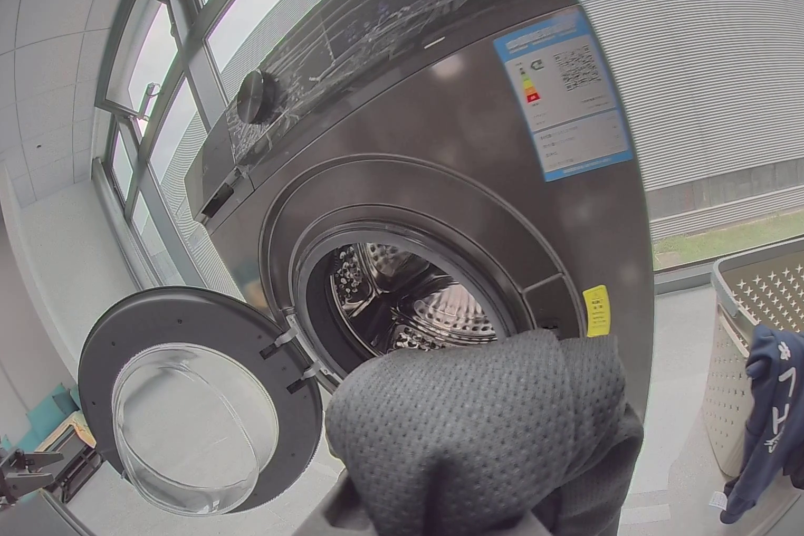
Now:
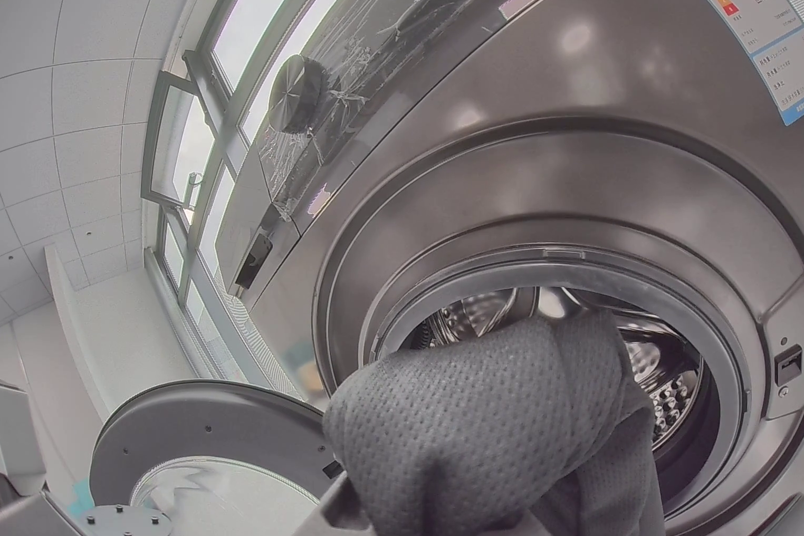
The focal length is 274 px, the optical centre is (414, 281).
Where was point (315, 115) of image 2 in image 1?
[269, 116]
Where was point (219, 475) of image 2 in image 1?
[186, 358]
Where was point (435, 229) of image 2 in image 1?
[337, 202]
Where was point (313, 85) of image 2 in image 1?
[269, 95]
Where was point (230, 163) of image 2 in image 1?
[191, 76]
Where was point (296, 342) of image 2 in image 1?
[243, 262]
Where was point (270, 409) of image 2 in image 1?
[226, 309]
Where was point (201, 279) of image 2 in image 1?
[149, 191]
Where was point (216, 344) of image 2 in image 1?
[162, 259]
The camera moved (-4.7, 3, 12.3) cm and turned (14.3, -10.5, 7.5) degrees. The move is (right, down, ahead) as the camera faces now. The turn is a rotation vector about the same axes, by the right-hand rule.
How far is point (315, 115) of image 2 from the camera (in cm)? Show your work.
Same point in image 1: (269, 116)
Lens distortion: too large to triangulate
Depth ≈ 16.8 cm
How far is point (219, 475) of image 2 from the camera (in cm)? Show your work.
Same point in image 1: (186, 358)
Lens distortion: too large to triangulate
Depth ≈ 21.6 cm
